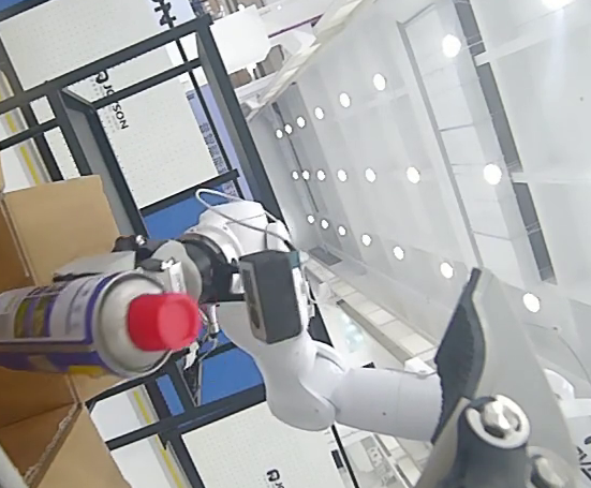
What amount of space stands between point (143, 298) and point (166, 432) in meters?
0.963

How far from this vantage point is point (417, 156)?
6395mm

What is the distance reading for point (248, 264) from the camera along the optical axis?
1.285 feet

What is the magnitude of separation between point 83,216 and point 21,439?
0.791ft

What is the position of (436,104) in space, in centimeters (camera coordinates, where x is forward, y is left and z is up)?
(581.2, -150.5, 150.5)

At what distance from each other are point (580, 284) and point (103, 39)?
4814mm

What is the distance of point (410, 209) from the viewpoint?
265.62 inches

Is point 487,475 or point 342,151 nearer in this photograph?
point 487,475

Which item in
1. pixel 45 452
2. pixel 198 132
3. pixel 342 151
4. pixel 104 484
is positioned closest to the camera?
pixel 45 452

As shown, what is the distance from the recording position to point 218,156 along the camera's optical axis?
126.21 inches

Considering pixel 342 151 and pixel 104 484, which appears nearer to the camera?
pixel 104 484

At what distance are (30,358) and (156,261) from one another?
122 mm

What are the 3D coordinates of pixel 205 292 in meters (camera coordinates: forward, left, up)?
(0.452, 0.080, -0.043)

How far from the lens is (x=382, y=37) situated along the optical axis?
604.8cm

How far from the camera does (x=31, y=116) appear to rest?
292.6 centimetres

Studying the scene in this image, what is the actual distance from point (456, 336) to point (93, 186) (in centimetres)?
53.4

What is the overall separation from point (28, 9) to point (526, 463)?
3474mm

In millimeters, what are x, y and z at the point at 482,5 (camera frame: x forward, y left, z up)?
(5009, -1723, 2208)

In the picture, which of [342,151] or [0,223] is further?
[342,151]

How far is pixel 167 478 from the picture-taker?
3.350 meters

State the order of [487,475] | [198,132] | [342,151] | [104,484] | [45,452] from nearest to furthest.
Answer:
[487,475] < [45,452] < [104,484] < [198,132] < [342,151]

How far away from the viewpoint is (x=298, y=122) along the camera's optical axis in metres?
7.047

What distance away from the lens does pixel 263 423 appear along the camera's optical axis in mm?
3430
